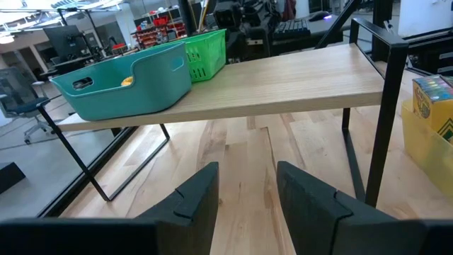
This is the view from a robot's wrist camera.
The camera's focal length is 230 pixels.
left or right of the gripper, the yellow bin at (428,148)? Right, no doubt.
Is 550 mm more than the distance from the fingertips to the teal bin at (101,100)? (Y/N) Y
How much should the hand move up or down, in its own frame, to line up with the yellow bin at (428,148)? It's 52 mm down.
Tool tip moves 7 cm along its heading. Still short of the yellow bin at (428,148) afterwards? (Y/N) Y
